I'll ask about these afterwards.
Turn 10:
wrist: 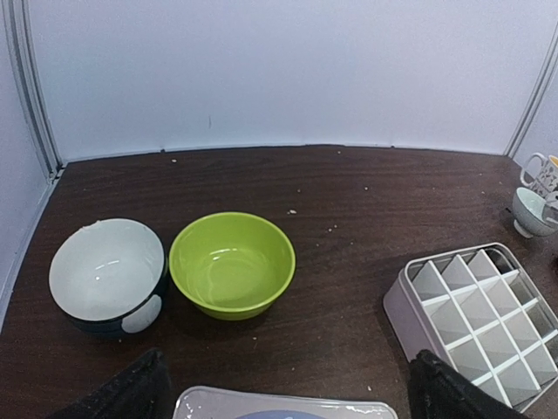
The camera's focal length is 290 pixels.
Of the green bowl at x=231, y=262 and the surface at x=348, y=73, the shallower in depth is the green bowl at x=231, y=262.
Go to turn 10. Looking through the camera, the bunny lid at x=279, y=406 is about 200 mm away.
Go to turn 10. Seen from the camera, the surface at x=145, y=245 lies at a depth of 254 mm.
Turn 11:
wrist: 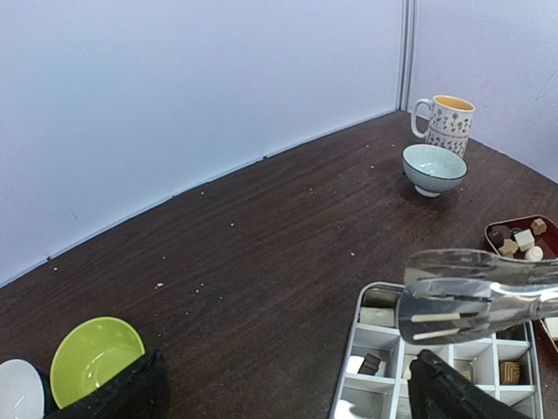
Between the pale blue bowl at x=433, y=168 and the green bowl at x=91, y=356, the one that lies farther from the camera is the pale blue bowl.
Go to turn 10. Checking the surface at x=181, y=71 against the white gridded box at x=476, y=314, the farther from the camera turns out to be the surface at x=181, y=71.
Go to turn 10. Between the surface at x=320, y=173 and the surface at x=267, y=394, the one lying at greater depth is the surface at x=320, y=173.
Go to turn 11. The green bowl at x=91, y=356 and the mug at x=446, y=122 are 651 mm apart.
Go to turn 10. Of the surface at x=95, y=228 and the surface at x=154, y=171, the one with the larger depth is the surface at x=154, y=171.
